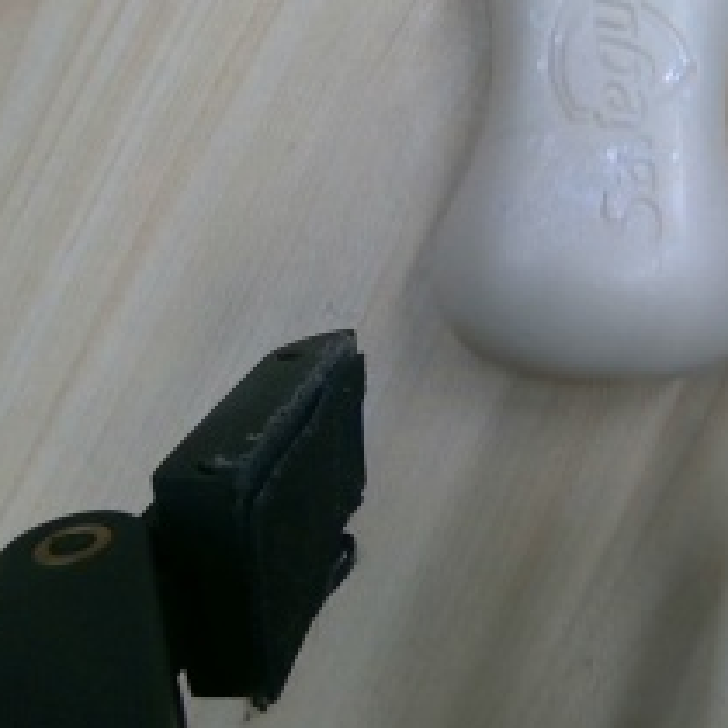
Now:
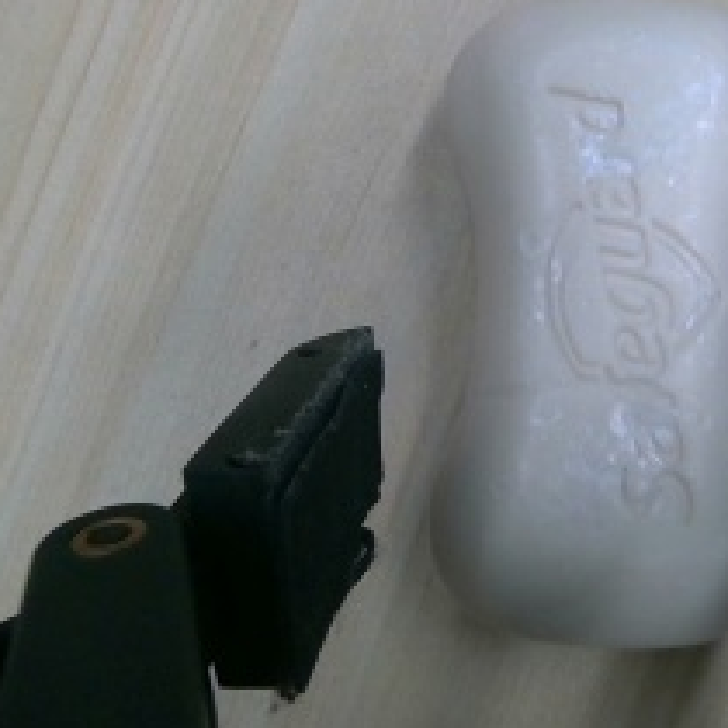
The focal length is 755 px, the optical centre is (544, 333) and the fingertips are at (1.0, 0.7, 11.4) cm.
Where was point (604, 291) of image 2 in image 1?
[598, 54]
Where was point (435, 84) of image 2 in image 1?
out of view
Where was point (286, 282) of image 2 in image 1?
[325, 98]
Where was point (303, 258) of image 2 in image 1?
[342, 78]
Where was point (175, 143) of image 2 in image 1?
out of view
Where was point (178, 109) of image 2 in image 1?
out of view
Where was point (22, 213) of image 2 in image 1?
[102, 29]
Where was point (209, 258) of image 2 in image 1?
[261, 74]
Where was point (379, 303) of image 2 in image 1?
[406, 116]
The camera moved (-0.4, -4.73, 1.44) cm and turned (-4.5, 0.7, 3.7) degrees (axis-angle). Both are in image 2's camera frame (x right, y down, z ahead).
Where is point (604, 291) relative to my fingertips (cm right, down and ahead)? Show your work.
Same point in image 1: (598, 54)
Lens distortion: small
Corrected for the turn = (598, 54) rotated by (4.5, -0.7, -3.7) degrees = (570, -18)
Parallax in y = -18 − 291 = -309 px
Pixels from centre = -18 − 333 = -351 px
Depth = (focal length × move down − pixels from centre × move ahead) / parallax = (755 × (-4.73) − (-351) × 1.44) / (-309) = (-3571.15 − (-505.44)) / (-309) = -3065.71 / (-309) = 9.9 cm
Right of the camera = (x − centre x) × depth / focal length = (604 − 544) × 9.9 / 755 = 0.8 cm
Down from the camera = (y − centre y) × depth / focal length = (291 − 333) × 9.9 / 755 = -0.6 cm
From the fingertips = (right, down, depth) − fingertips = (0.8, -0.6, 9.9) − (1.0, 0.7, 11.4) = (-0.2, -1.3, -1.5) cm
Between the fingers? maybe
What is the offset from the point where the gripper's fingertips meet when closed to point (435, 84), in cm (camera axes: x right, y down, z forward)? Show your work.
Same point in image 1: out of view, so can't triangulate
Depth ≈ 13.4 cm
Right of the camera = (x − centre x) × depth / focal length = (435 − 544) × 13.4 / 755 = -1.9 cm
Down from the camera = (y − centre y) × depth / focal length = (84 − 333) × 13.4 / 755 = -4.4 cm
From the fingertips = (right, down, depth) − fingertips = (-1.9, -4.4, 13.4) − (1.0, 0.7, 11.4) = (-2.9, -5.1, 2.0) cm
Between the fingers? no
